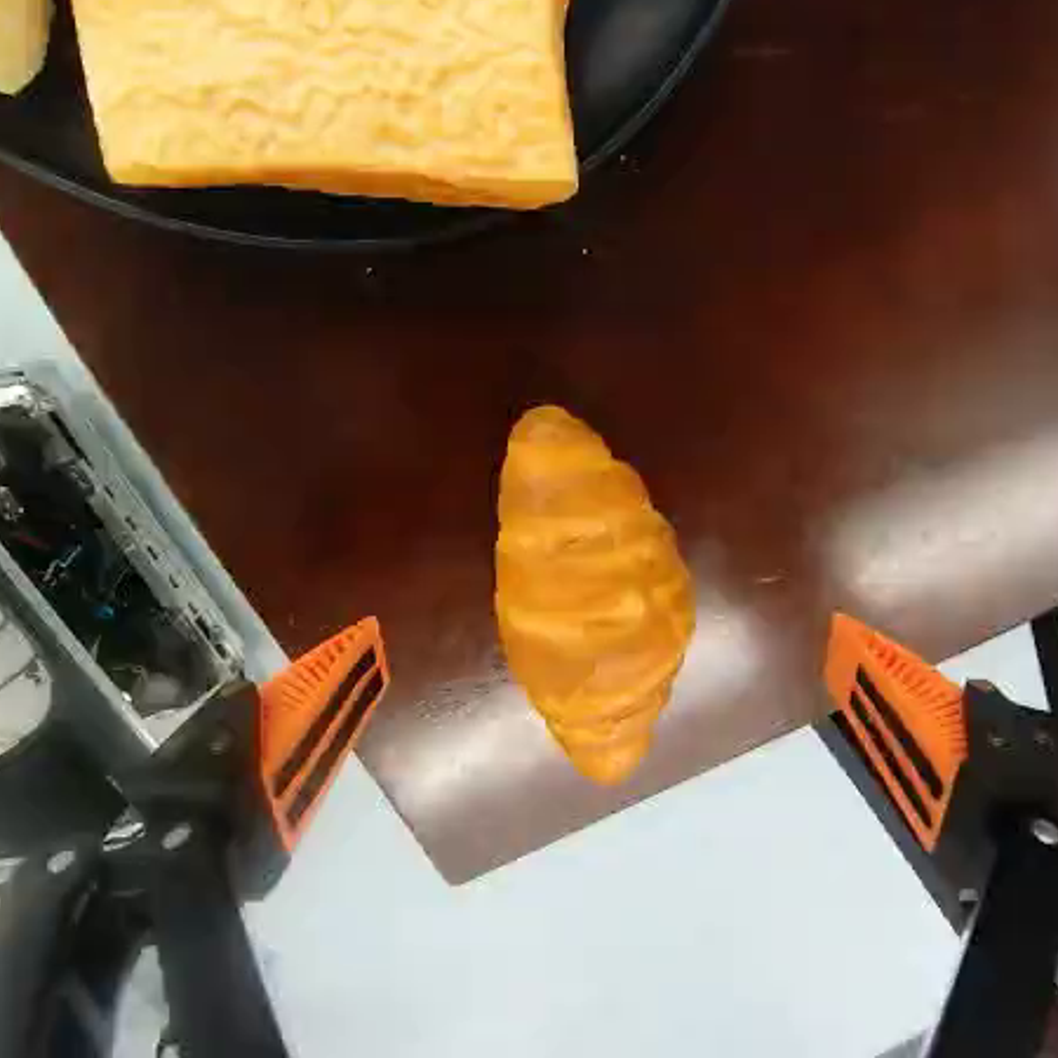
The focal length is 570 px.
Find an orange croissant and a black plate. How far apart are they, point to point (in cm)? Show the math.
Orange croissant: at (586, 591), depth ≈ 17.0 cm
Black plate: at (671, 59), depth ≈ 15.2 cm
Gap in the image plane ≈ 14.8 cm
Depth gap = 17.0 - 15.2 = 1.8 cm
Distance = √(gap in the image plane² + depth gap²) = √(14.8² + 1.8²) = 14.9 cm
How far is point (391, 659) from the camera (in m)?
0.207
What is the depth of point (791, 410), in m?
0.209
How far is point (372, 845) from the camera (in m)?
1.093
